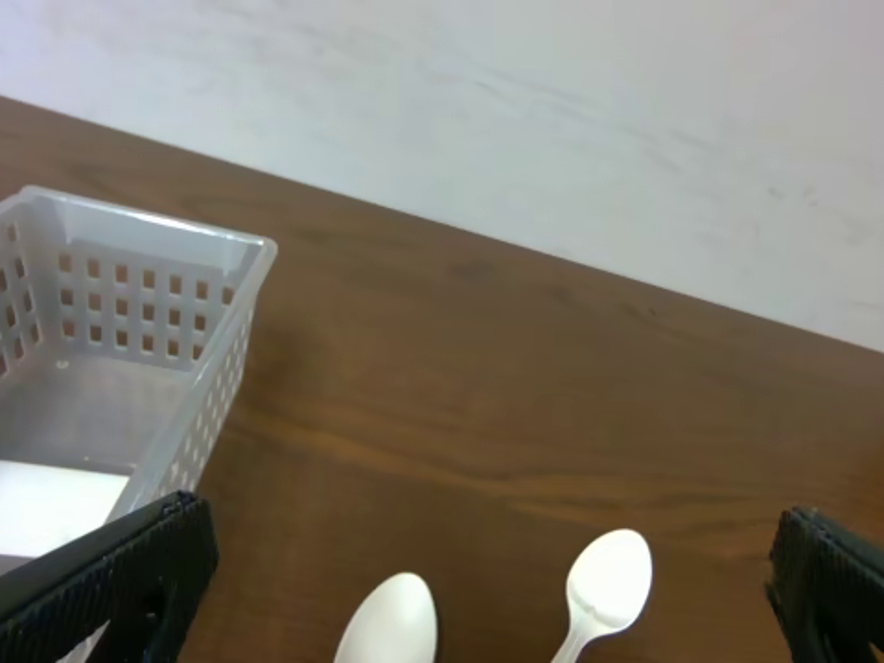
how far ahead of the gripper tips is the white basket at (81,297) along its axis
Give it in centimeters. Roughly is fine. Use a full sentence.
The forward distance from the fingertips along the approach axis to the white basket at (81,297) is 22 cm.
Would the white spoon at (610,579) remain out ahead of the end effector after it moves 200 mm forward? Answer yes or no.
No
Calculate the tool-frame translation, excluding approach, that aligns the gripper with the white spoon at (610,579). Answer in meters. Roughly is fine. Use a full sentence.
In the gripper's frame, pointing the fingers straight at the white spoon at (610,579) calls for a shift of 0.06 m right and 0.16 m down.
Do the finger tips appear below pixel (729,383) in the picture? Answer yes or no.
Yes.
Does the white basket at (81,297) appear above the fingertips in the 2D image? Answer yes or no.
Yes.
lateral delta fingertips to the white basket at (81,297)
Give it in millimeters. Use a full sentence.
The left-right offset of the white basket at (81,297) with respect to the end effector is 218 mm left.
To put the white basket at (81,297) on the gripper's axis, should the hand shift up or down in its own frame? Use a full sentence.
For pointing at the white basket at (81,297), the required vertical shift in the gripper's frame is down.
